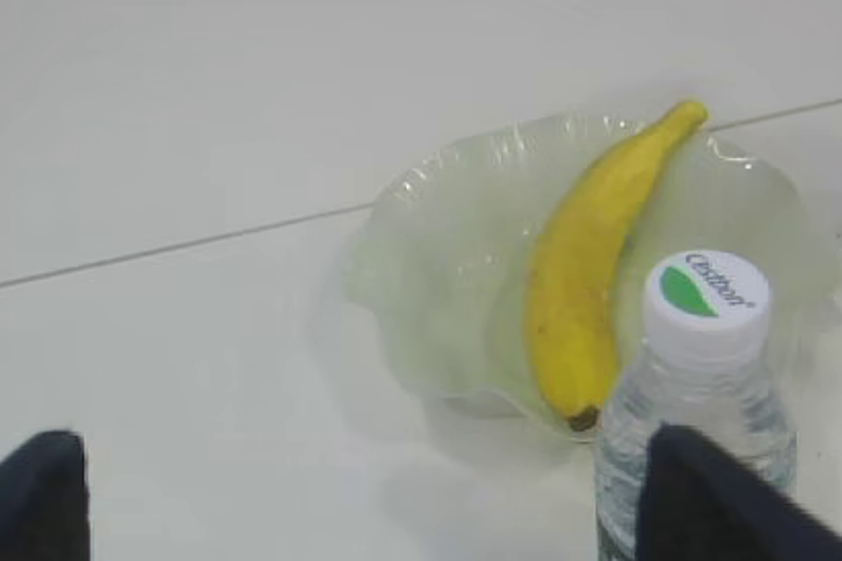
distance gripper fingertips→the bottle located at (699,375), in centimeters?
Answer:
17.6 centimeters, roughly.
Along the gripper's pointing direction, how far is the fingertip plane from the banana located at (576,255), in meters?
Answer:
About 0.339 meters.
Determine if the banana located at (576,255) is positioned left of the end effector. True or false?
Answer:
false
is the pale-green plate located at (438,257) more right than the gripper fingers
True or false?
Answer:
true
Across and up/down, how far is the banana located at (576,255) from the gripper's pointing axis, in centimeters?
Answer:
The sideways and vertical offset from the gripper's axis to the banana located at (576,255) is 10.6 centimeters right and 10.8 centimeters down.
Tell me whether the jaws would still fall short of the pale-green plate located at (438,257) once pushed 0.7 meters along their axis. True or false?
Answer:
false
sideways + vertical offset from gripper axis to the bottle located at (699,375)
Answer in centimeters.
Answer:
Aligning the claw with the bottle located at (699,375) in the gripper's frame takes 9.2 centimeters right and 5.9 centimeters down.
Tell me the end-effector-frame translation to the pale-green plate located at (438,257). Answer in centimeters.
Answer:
Move 4.6 centimeters right, 12.9 centimeters down and 38.7 centimeters forward.
